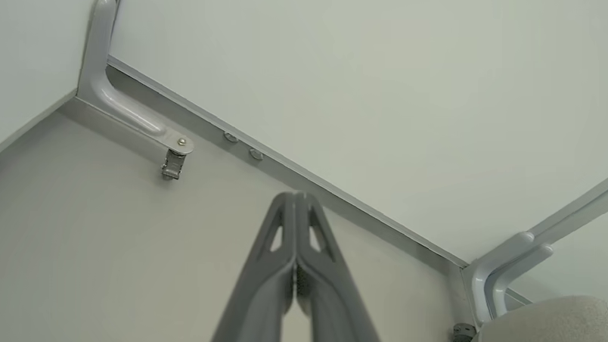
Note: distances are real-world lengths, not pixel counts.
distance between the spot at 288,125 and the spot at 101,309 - 48.4 cm
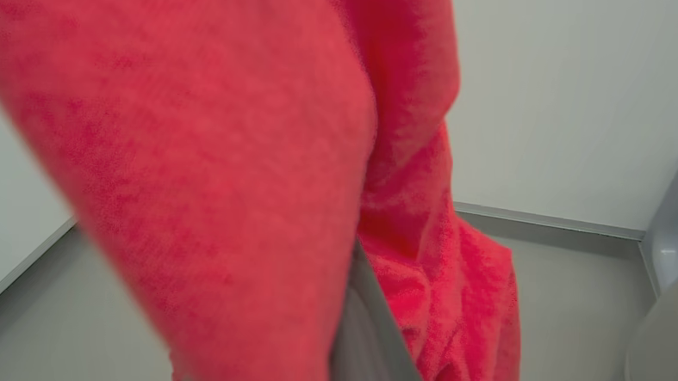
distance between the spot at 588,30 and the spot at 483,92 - 14.2 cm
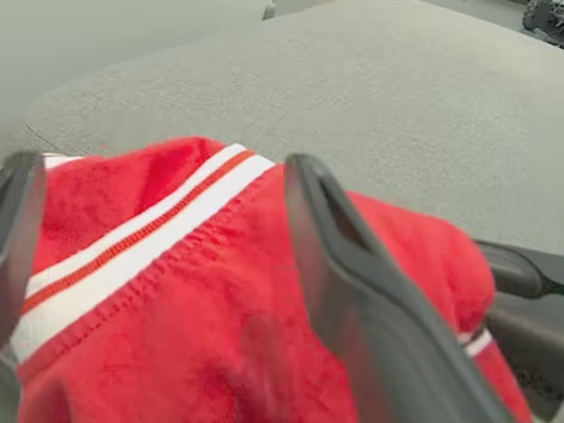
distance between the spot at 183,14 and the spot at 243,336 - 111.7 cm
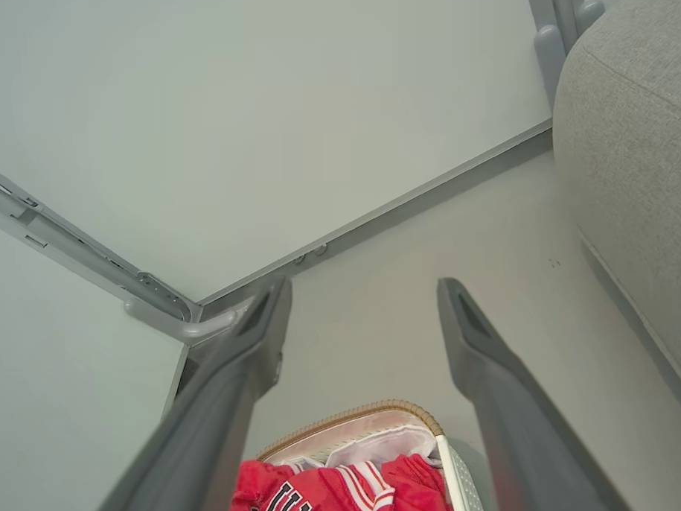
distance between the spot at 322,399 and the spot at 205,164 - 51.3 cm
